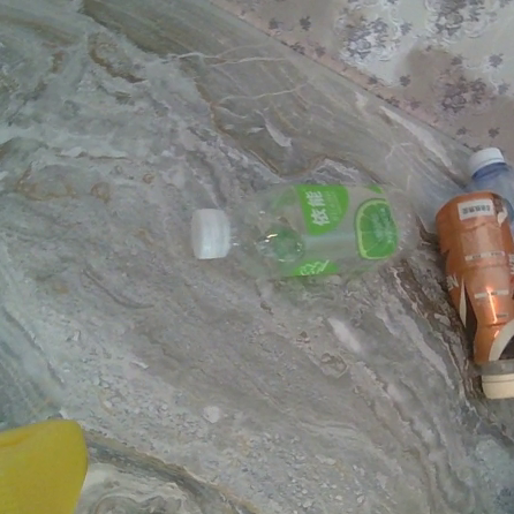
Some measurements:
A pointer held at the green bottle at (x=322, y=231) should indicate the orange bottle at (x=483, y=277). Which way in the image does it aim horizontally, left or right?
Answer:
right
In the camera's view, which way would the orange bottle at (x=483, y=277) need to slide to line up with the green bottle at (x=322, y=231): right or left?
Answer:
left
